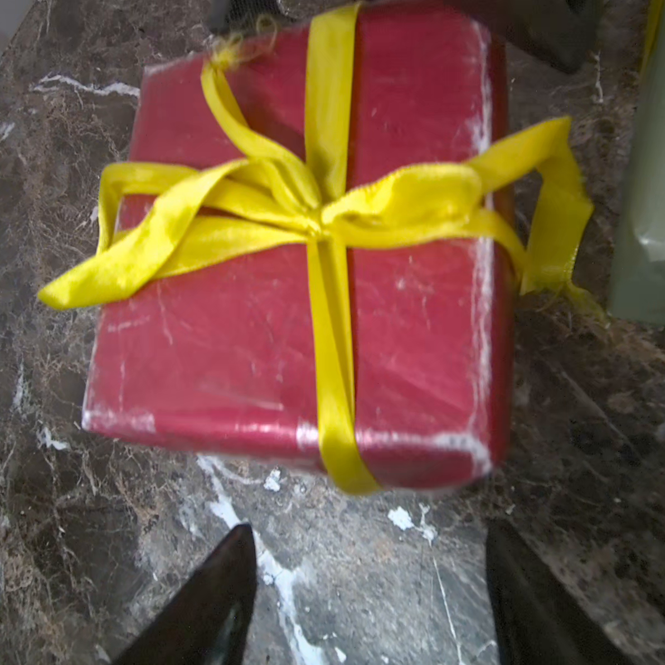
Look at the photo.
**Which side would I find the dark red box @ (241, 354) on relative to my fingers, left or right? Use a full sentence.**
To bring the tool in line with the dark red box @ (241, 354), nudge it left.

**How far should the fingers shift up or down, in the wrist frame, to be in line with the dark red box @ (241, 354)? Use a full sentence.**
On the wrist cam picture, the dark red box @ (241, 354) is away from where the fingers aim, vertically, by 0.037 m up.

**if the hand moves 0.01 m straight ahead, does it still fall short of the dark red box @ (241, 354)**
yep

